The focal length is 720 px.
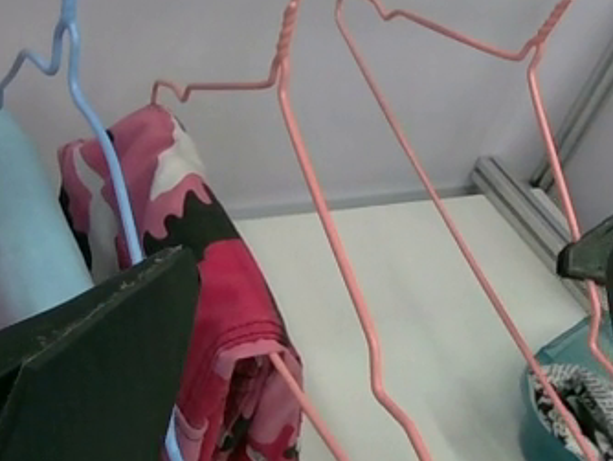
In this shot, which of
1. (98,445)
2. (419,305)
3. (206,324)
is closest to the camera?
(98,445)

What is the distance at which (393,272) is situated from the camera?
0.870 meters

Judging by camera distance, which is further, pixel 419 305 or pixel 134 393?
pixel 419 305

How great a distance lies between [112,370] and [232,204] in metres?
0.786

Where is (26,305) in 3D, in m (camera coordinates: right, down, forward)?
(-0.134, 0.036, 0.370)

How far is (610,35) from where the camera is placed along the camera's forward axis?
0.956m

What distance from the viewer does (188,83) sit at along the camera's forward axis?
736 mm

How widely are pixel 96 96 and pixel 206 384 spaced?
1.372ft

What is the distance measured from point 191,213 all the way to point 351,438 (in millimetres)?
346

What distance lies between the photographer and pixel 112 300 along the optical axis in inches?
4.59

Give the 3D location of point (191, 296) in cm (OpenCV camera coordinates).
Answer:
(-2.3, 1.3, 15.2)

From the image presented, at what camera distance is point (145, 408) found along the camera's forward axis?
5.01 inches

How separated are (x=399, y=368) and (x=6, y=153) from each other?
0.465 m

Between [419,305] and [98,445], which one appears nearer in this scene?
[98,445]

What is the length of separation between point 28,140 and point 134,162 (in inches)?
2.57

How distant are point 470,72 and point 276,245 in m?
0.331

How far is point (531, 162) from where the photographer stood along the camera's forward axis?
1.103 m

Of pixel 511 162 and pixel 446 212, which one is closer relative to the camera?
pixel 446 212

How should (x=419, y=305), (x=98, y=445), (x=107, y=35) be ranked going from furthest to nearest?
(x=419, y=305) > (x=107, y=35) > (x=98, y=445)

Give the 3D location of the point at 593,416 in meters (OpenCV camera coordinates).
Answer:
(0.265, 0.172, 0.649)

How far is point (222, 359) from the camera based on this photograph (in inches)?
14.22

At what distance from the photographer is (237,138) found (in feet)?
2.693

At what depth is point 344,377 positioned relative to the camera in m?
0.740
